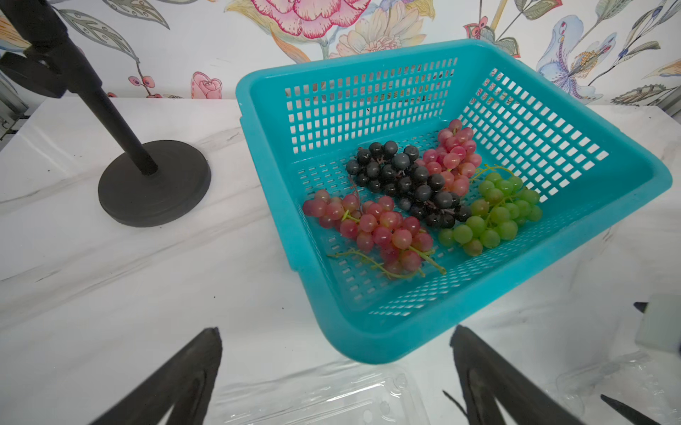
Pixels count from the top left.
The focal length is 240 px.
Operator: How much more must the gripper move forward for its fingers to be level with the teal basket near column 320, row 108? Reply in plain English.
Robot: Depth-wise, along the approach, the teal basket lies in front of the fingers by 23.7 centimetres.
Operator: Does the end effector have to travel left to line up with the black stand near column 154, row 182? (yes/no)
Robot: yes
Operator: Lateral shift needed to align the end effector with the teal basket? Reply in plain English.
Robot: With respect to the gripper tips, the lateral displacement of the teal basket is 2.0 centimetres left.
Operator: What's the approach distance from the fingertips to the black stand near column 154, row 182? Reply in plain English.
Robot: The black stand near column 154, row 182 lies ahead of the gripper tips, along the gripper axis, by 18.2 centimetres.
